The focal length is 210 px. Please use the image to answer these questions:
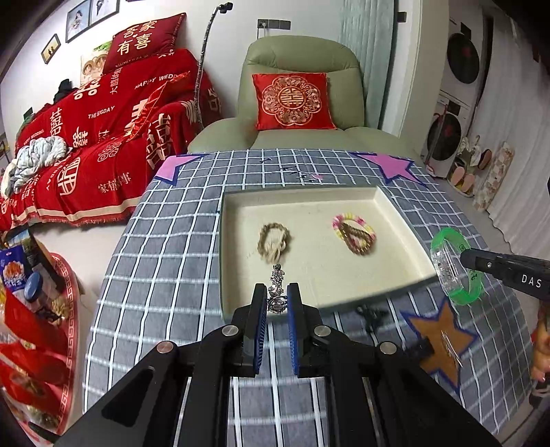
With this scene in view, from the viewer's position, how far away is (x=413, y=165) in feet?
1.79

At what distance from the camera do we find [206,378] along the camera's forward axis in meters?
0.05

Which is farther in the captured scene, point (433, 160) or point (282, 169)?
point (433, 160)

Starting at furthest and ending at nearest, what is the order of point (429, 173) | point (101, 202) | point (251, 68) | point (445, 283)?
point (429, 173) > point (251, 68) > point (101, 202) > point (445, 283)

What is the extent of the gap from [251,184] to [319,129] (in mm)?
757

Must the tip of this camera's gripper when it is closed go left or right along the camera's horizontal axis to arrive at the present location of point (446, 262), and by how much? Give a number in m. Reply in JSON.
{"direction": "right", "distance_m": 0.138}

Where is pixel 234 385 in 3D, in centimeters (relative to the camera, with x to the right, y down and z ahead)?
(-4.4, 15.2, 17.3)

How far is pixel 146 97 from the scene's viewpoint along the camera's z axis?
1030 millimetres

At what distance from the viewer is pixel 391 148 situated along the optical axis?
0.77 metres

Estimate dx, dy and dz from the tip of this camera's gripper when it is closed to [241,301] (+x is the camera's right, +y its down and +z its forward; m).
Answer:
(-0.043, 0.043, 0.109)

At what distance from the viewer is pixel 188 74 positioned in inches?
35.84

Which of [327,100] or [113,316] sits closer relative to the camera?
[113,316]

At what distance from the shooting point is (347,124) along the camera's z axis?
108.2cm

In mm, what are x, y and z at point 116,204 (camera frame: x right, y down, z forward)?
(-911, -174, 935)

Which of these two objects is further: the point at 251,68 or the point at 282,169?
the point at 251,68

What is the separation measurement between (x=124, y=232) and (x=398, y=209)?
1.590ft

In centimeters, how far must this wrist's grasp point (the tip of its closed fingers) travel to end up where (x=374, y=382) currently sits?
8.4

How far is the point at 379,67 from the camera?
90.2 centimetres

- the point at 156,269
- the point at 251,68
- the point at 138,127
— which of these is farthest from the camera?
the point at 251,68

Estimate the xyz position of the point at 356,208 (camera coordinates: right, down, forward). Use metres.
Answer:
(0.144, -0.048, 0.367)

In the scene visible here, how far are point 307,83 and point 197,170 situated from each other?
2.888 feet

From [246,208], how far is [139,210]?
21.4 cm

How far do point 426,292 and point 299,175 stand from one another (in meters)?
0.33

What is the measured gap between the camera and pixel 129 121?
3.481 feet

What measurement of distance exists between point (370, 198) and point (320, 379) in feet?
1.10

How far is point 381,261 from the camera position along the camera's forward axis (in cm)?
28.5

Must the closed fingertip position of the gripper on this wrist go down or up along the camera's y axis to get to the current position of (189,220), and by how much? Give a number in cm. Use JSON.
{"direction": "up", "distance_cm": 5.9}
